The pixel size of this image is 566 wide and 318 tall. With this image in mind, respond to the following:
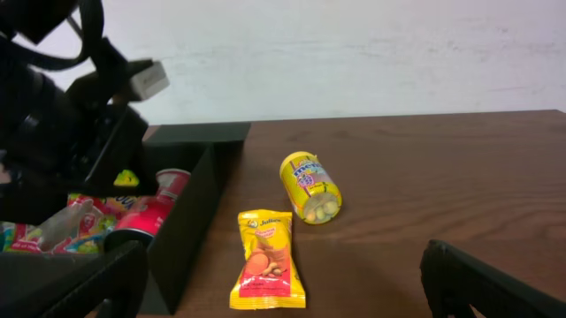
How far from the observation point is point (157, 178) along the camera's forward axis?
1.039ft

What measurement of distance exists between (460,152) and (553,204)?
139 millimetres

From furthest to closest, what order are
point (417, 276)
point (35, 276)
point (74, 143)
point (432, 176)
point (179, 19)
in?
1. point (179, 19)
2. point (432, 176)
3. point (417, 276)
4. point (35, 276)
5. point (74, 143)

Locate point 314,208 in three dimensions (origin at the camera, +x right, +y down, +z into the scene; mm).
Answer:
(38, 56, 322)

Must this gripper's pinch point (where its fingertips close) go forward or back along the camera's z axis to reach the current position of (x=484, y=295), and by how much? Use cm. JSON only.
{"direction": "back", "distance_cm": 3.0}

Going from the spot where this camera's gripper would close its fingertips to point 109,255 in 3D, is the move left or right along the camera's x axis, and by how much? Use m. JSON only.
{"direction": "left", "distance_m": 0.048}

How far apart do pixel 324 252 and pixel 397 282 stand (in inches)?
2.97

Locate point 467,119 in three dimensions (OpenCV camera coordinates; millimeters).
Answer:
(374, -76, 569)

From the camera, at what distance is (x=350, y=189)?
397 millimetres

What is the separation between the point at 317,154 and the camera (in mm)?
484

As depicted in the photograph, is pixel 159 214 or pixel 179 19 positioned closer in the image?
pixel 159 214

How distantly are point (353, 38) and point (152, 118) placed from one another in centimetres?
44.9

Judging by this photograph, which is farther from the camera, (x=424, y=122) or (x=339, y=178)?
(x=424, y=122)

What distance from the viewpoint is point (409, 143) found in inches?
19.54

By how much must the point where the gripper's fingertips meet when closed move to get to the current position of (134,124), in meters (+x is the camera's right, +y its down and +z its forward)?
(-0.108, -0.059, 0.118)

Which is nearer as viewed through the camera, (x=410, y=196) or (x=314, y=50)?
(x=410, y=196)

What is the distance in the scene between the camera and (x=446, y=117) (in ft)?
1.912

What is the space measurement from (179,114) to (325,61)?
327 millimetres

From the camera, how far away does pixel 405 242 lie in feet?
1.023

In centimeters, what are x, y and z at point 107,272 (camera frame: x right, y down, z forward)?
(-4.7, 3.1, 7.7)

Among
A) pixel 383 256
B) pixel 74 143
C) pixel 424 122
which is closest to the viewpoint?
pixel 74 143

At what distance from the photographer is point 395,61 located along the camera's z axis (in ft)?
1.798

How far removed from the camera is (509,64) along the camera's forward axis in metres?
0.542

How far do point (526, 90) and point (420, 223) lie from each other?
0.453 metres

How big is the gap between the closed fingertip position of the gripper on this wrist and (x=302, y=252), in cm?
22.4

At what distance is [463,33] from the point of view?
1.700 ft

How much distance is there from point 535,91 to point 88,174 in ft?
2.469
